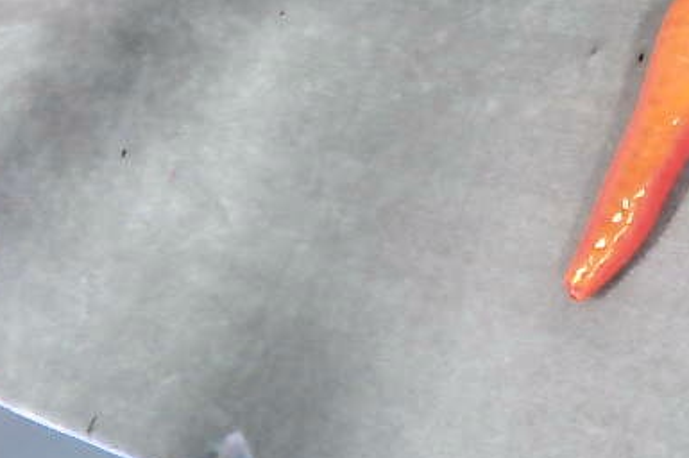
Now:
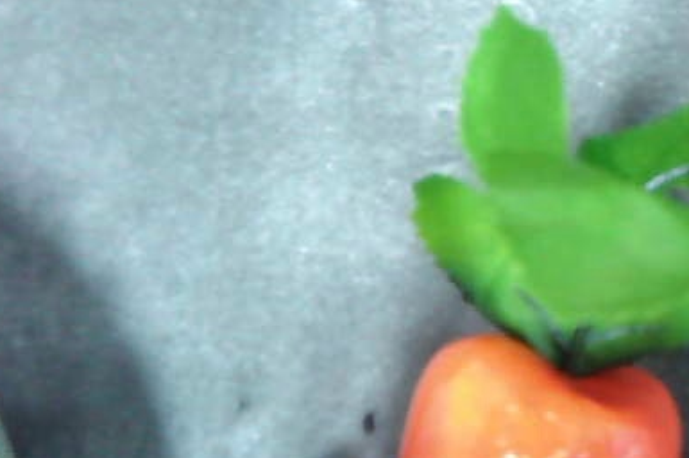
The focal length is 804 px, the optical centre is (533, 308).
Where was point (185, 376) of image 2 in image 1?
[565, 40]
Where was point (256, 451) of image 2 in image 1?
[588, 65]
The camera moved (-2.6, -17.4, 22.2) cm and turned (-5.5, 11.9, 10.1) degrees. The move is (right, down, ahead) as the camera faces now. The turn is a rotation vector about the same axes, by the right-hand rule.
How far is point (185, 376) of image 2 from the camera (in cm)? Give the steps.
Same point in image 1: (565, 40)
Lens distortion: small
Without the rotation = (565, 40) rotated by (5.5, -11.9, -10.1) degrees = (338, -42)
Disparity in y = -42 - 376 = -418 px
Pixels from centre = -42 - 308 = -350 px
Depth = (focal length * move down - pixels from centre * move ahead) / disparity = (804 * (-17.4) - (-350) * 22.2) / (-418) = (-13989.6 - (-7770)) / (-418) = -6219.6 / (-418) = 14.9 cm
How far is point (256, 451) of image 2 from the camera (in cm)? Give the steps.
Same point in image 1: (588, 65)
Lens distortion: small
Without the rotation = (588, 65) rotated by (5.5, -11.9, -10.1) degrees = (367, -17)
Disparity in y = -17 - 451 = -468 px
Pixels from centre = -17 - 308 = -325 px
Depth = (focal length * move down - pixels from centre * move ahead) / disparity = (804 * (-17.4) - (-325) * 22.2) / (-468) = (-13989.6 - (-7215)) / (-468) = -6774.6 / (-468) = 14.5 cm
